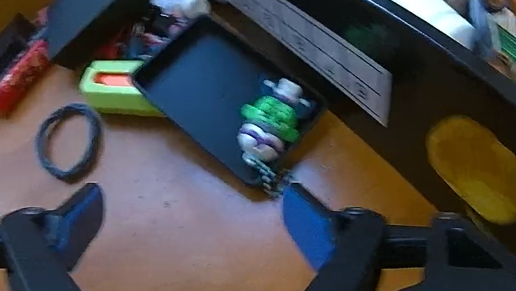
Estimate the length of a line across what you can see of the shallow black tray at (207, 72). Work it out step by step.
Real span ≈ 6.2 cm
Opposite edges: (192, 137), (261, 54)
Span in the image = sqrt((261 - 192)^2 + (137 - 54)^2) = 108 px
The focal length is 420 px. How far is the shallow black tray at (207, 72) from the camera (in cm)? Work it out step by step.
Depth = focal length * real span / span in the image = 420 * 6.2 / 108 = 24.1 cm
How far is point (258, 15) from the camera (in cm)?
23.9
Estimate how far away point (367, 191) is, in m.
0.19
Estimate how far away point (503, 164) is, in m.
0.11
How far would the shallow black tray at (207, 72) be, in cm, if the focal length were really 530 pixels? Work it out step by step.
Depth = focal length * real span / span in the image = 530 * 6.2 / 108 = 30.4 cm
